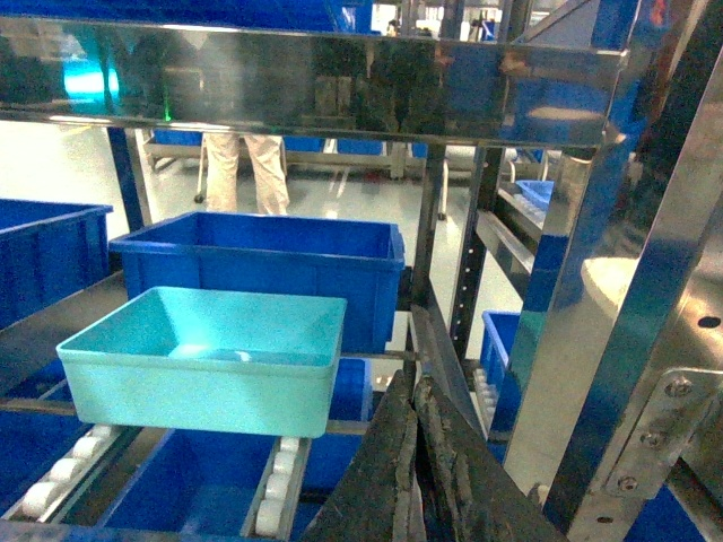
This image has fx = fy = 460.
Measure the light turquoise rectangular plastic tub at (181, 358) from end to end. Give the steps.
Real size ≈ 32.0 cm
Edges: (57, 350), (337, 368)
Size in pixels = √((337 - 57)² + (368 - 350)²) = 281 px
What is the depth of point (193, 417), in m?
0.541
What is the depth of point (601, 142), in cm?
18.7
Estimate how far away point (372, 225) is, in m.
1.042
